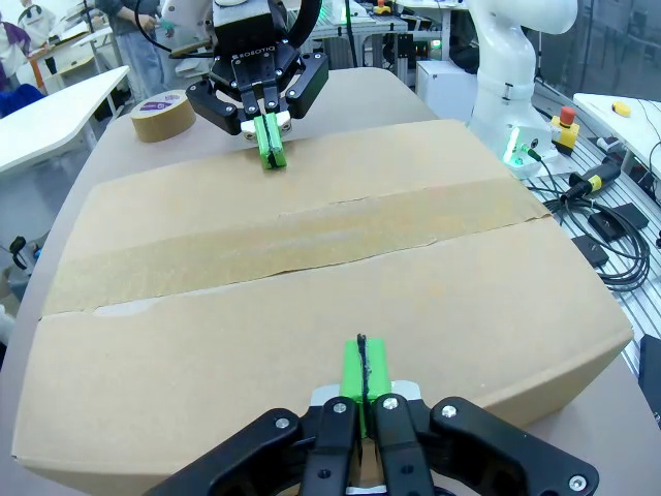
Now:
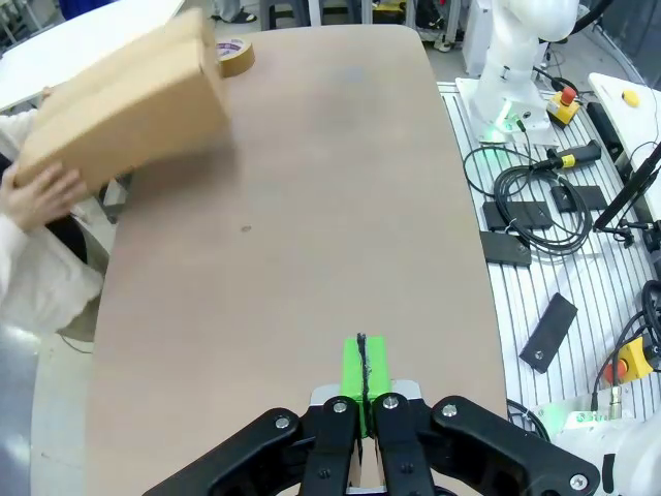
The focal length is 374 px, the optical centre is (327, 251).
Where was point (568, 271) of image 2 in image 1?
[643, 306]
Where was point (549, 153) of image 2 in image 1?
[574, 179]
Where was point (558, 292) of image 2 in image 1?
[645, 335]
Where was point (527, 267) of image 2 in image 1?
hidden
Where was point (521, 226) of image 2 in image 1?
hidden
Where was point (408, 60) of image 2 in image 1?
[390, 95]
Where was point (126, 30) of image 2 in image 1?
[53, 118]
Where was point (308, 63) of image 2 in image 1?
hidden
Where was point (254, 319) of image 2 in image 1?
out of view
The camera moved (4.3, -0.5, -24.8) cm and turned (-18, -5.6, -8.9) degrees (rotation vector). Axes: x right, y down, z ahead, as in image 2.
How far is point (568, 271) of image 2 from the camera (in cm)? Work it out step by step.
In image 1: (643, 306)
Lens distortion: too large to triangulate
Depth ≈ 64.9 cm
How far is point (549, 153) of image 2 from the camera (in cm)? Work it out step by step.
In image 1: (574, 179)
Lens distortion: too large to triangulate
Depth ≈ 73.9 cm
